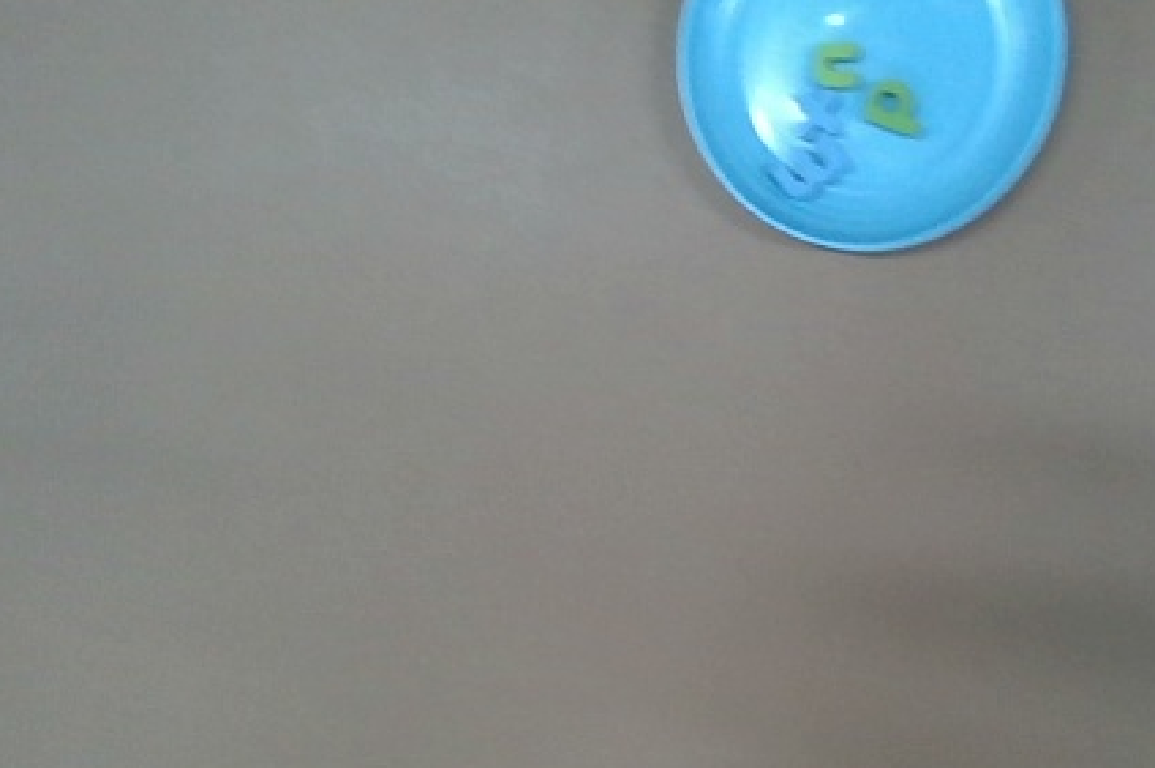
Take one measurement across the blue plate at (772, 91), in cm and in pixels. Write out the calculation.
Real size: about 20.3 cm
Opposite edges: (676, 50), (1069, 50)
Size in pixels = 1069 - 676 = 393 px
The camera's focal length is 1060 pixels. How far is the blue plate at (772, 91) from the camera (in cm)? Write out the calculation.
Distance = focal length * real size / size in pixels = 1060 * 20.3 / 393 = 54.8 cm
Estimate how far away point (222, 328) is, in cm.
63.1
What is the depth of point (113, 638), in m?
0.678
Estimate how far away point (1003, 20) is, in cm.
55.1
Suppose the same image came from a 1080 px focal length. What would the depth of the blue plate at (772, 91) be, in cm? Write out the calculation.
Distance = focal length * real size / size in pixels = 1080 * 20.3 / 393 = 55.8 cm
